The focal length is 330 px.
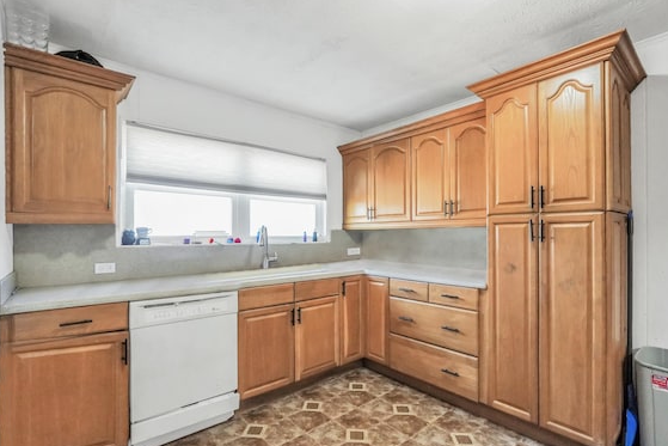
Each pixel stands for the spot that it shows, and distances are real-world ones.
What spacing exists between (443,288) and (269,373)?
1466 mm

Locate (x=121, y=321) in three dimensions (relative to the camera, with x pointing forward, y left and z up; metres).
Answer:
(1.87, 1.19, -0.55)

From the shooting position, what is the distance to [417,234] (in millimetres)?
3486

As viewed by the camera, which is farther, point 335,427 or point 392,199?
point 392,199

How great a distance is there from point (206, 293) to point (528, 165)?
7.26 feet

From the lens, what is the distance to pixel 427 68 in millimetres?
2522

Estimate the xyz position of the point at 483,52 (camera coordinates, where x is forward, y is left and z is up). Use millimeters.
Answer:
(2277, -1030, 1172)

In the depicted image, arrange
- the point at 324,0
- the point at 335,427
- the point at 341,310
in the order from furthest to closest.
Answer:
1. the point at 341,310
2. the point at 335,427
3. the point at 324,0

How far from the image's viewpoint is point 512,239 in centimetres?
212

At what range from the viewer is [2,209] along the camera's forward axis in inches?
68.4

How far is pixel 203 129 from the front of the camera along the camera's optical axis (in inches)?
114

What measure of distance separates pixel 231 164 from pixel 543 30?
2535mm

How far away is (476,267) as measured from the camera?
118 inches

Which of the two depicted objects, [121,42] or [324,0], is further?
[121,42]

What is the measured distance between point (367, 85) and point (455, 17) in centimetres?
101

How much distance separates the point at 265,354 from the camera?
2.45 meters

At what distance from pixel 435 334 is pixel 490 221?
0.98m

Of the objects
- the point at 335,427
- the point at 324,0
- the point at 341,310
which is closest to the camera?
the point at 324,0

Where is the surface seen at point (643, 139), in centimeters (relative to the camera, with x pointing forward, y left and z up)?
(209, -199, 53)

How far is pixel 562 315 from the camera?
6.23ft

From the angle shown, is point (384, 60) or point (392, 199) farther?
point (392, 199)

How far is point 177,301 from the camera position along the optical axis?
6.72ft

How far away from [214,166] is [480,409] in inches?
113
